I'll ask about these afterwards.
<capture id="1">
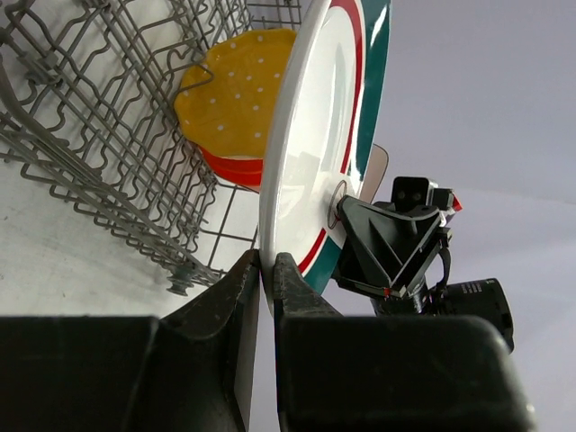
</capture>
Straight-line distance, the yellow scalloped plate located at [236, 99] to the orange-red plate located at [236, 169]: 0.087 m.
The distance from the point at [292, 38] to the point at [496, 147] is 0.560 m.
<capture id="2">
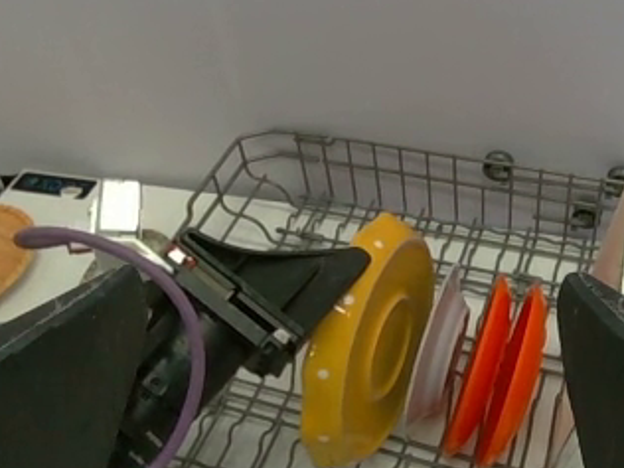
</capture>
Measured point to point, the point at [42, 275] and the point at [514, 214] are 0.513 m apart.
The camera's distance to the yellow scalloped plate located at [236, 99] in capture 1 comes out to 0.423 m.
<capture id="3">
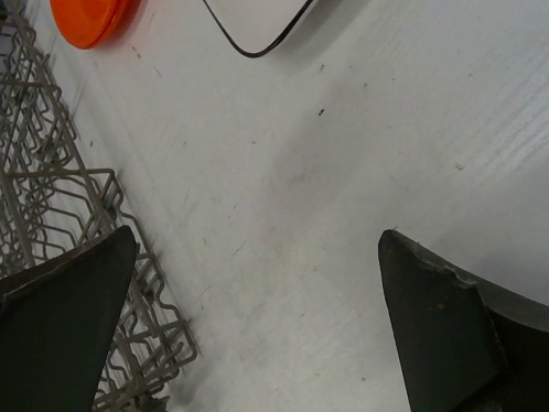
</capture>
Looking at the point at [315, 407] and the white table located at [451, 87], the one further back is the point at [315, 407].
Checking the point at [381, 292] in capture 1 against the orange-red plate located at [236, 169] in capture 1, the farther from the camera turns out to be the orange-red plate located at [236, 169] in capture 1.
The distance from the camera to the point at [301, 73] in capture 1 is 0.115 m.
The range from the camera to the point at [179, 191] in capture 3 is 0.310 m.
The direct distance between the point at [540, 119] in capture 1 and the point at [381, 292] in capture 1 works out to 0.606 m.
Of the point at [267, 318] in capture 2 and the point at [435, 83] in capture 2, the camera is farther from the point at [435, 83] in capture 2.
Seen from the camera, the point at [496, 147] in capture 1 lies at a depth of 0.760 m.
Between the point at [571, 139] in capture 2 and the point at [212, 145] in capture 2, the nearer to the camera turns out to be the point at [571, 139] in capture 2.
